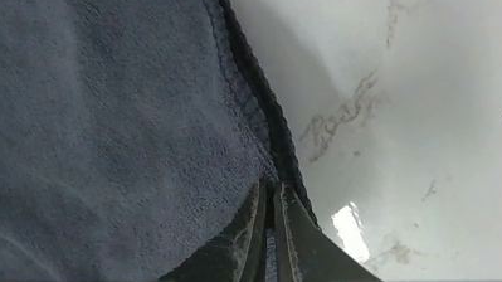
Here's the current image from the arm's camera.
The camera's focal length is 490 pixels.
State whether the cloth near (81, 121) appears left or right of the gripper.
left
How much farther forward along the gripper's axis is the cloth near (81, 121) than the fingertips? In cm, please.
5.7
